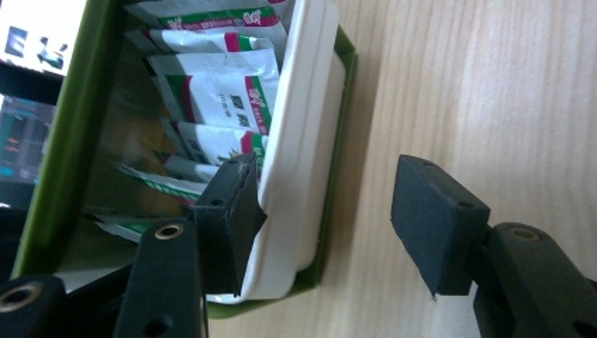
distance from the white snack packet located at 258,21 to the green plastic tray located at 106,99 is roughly 7.6 centimetres
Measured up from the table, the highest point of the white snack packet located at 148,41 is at 11.0 centimetres.
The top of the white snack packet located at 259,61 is 10.1 centimetres above the table.
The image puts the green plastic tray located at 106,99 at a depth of 13.4 centimetres.
